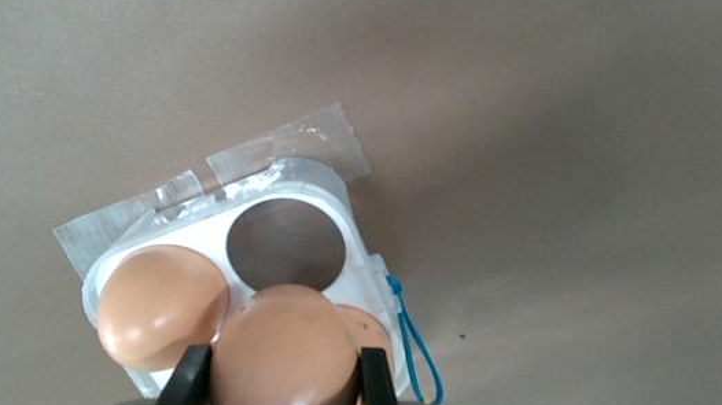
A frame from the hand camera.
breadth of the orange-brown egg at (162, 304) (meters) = 0.041
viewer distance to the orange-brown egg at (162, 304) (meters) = 0.167
